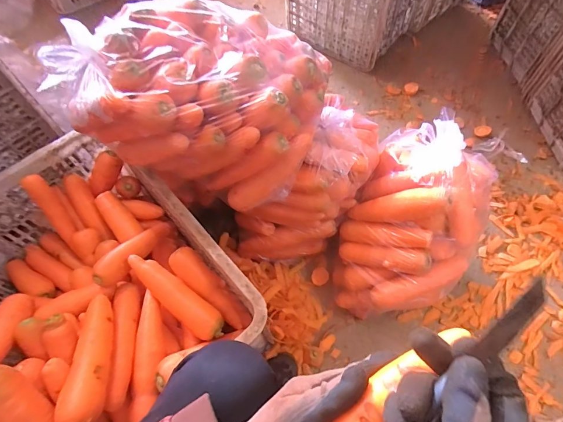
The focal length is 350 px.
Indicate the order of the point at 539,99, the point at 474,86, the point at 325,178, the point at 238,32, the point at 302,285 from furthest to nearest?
1. the point at 474,86
2. the point at 539,99
3. the point at 302,285
4. the point at 325,178
5. the point at 238,32

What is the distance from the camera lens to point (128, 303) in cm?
56.5

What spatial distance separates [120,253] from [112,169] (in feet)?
0.678

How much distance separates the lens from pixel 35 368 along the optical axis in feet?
1.614

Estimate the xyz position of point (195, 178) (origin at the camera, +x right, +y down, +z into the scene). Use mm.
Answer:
(-150, -58, 613)

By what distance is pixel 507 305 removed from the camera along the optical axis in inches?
29.50

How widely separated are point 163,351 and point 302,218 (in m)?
0.319

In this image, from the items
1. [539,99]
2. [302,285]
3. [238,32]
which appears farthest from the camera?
[539,99]

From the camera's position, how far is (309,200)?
1.973 feet

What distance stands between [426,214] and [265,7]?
1.053 m

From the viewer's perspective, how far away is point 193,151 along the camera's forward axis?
496 mm

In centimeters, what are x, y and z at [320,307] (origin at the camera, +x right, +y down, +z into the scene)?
(8.7, 21.1, 75.3)

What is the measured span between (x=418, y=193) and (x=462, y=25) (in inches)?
40.42

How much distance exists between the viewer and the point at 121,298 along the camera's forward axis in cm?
56.8

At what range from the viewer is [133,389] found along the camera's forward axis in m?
0.504

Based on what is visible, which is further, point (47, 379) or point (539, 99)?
point (539, 99)

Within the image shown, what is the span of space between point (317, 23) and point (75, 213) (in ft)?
2.872

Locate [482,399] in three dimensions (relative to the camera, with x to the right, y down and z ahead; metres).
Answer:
(0.120, 0.112, 0.201)

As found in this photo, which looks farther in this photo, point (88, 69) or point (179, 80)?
point (88, 69)

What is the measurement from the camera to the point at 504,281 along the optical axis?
0.771 meters

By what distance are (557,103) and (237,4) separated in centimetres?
107.6

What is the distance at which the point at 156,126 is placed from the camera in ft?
1.498

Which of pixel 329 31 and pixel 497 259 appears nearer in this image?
pixel 497 259
